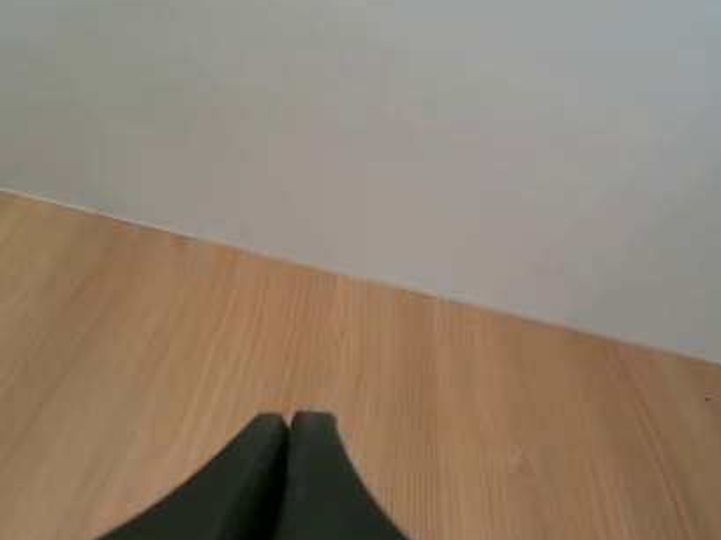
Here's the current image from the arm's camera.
Taking depth into account, what's the distance between point (177, 187) and point (87, 443) (meters)? 0.224 meters
how far away is point (177, 187) from the camera in this shot
[meters] 0.540 meters
Find the distance between point (580, 244) and the camera. [meters] 0.548 meters
Is the distance from the camera to point (341, 292) smaller than the distance from the camera to point (87, 443)? Write 1 for yes and 0 for no. 0
Please determine how far apart point (482, 193) and point (341, 292) are. [meters] 0.137 meters
